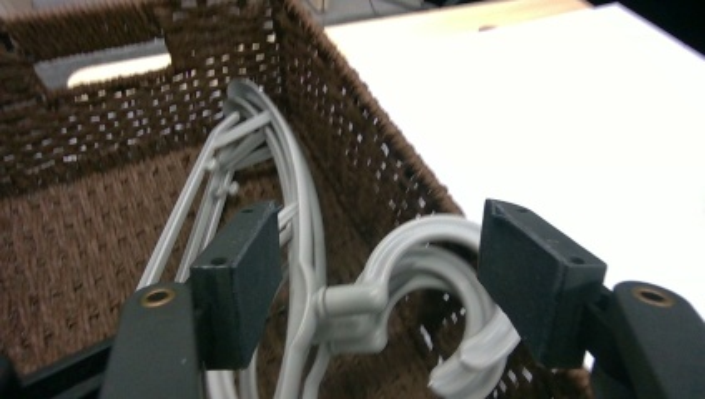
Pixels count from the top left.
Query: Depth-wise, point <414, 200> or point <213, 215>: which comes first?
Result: point <414, 200>
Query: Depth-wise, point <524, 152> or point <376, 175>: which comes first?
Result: point <376, 175>
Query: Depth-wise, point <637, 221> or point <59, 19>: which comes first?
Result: point <59, 19>
